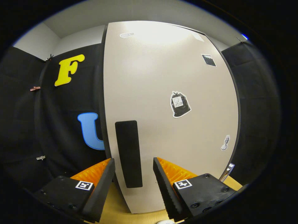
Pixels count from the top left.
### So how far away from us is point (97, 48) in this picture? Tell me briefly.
The depth at point (97, 48) is 0.643 m.

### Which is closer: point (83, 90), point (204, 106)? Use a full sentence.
Comparing point (83, 90) and point (204, 106), the smaller distance from the camera belongs to point (204, 106).

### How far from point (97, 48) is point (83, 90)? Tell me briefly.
As the crow flies, point (83, 90) to point (97, 48) is 0.467 m.

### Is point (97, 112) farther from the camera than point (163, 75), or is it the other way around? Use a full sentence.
Measured from the camera, the farther of point (97, 112) and point (163, 75) is point (97, 112).

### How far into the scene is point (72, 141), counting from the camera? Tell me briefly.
Looking through the camera, point (72, 141) is about 0.547 m away.

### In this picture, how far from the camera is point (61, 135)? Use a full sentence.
From the viewpoint of this photo, point (61, 135) is 0.520 m away.

